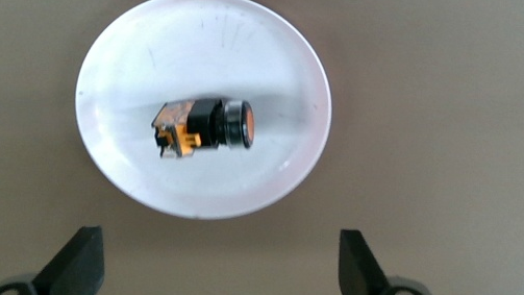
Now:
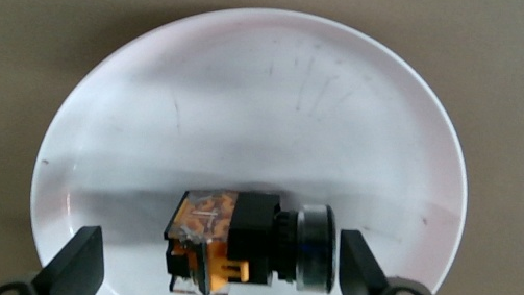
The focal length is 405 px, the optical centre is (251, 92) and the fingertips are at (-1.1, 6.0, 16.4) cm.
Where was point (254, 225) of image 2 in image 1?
[201, 114]
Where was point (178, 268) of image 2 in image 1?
[162, 143]
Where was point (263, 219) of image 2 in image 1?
[206, 111]
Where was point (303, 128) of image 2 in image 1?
[228, 57]
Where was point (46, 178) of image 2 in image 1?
[83, 103]
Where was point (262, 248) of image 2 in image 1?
[206, 126]
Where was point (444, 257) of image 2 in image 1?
[324, 130]
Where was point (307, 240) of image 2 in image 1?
[230, 120]
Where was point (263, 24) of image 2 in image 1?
out of view
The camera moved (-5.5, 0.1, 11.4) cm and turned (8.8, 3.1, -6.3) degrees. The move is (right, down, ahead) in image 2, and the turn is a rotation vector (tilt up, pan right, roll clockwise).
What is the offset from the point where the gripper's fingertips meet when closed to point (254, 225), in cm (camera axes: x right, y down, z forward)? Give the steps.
Same point in image 1: (201, 114)
Lens distortion: small
Without the rotation = (201, 114) rotated by (-8.8, -3.1, 6.3) degrees = (172, 171)
Parallax in x = 172 - 254 = -82 px
Pixels from centre = 172 - 251 = -79 px
Depth = (focal length × move right - pixels from centre × move ahead) / parallax = (405 × (-5.5) - (-79) × 11.4) / (-82) = (-2227.5 - (-900.6)) / (-82) = -1326.9 / (-82) = 16.2 cm
Right of the camera = (x - centre x) × depth / focal length = (254 - 251) × 16.2 / 405 = 0.1 cm
Down from the camera = (y - centre y) × depth / focal length = (225 - 92) × 16.2 / 405 = 5.3 cm
From the fingertips = (right, down, depth) - fingertips = (0.1, 5.3, 16.2) - (-1.1, 6.0, 16.4) = (1.2, -0.7, -0.2) cm
Between the fingers? yes
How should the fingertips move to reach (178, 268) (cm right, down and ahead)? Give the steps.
Same point in image 1: (162, 143)
Lens distortion: small
Without the rotation = (162, 143) rotated by (-8.8, -3.1, 6.3) degrees = (127, 197)
Parallax in y = 197 - 268 = -71 px
Pixels from centre = 197 - 92 = 105 px
Depth = (focal length × move down - pixels from centre × move ahead) / parallax = (405 × 0.1 - 105 × 11.4) / (-71) = (40.5 - 1197) / (-71) = -1156.5 / (-71) = 16.3 cm
Right of the camera = (x - centre x) × depth / focal length = (178 - 251) × 16.3 / 405 = -2.9 cm
Down from the camera = (y - centre y) × depth / focal length = (268 - 92) × 16.3 / 405 = 7.1 cm
From the fingertips = (right, down, depth) - fingertips = (-2.9, 7.1, 16.3) - (-1.1, 6.0, 16.4) = (-1.8, 1.1, -0.1) cm
Between the fingers? maybe
